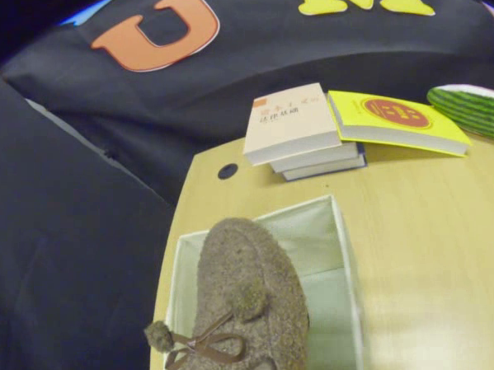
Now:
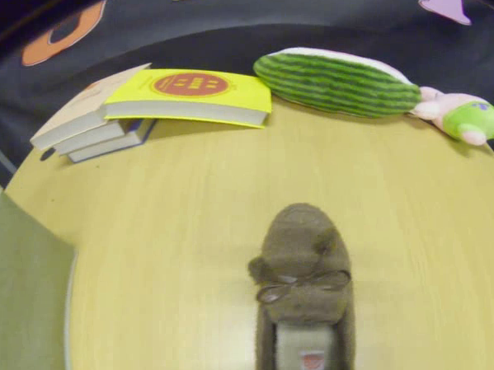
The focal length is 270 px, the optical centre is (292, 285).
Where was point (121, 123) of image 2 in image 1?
[356, 145]
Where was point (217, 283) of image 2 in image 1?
out of view
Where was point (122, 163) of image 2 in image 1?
[355, 184]
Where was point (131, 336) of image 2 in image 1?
[450, 333]
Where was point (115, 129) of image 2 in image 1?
[348, 151]
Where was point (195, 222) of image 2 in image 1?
[467, 238]
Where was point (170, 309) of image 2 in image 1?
[476, 307]
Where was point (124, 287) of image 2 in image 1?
[430, 294]
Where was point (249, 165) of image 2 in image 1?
[477, 190]
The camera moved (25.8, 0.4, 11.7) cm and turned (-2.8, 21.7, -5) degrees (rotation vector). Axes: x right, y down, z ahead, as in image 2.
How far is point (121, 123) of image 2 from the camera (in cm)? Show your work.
Match in image 1: (356, 145)
Lens distortion: too large to triangulate
Depth ≈ 30.0 cm
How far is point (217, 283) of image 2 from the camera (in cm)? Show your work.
Match in image 1: out of view, so can't triangulate
Depth ≈ 29.4 cm
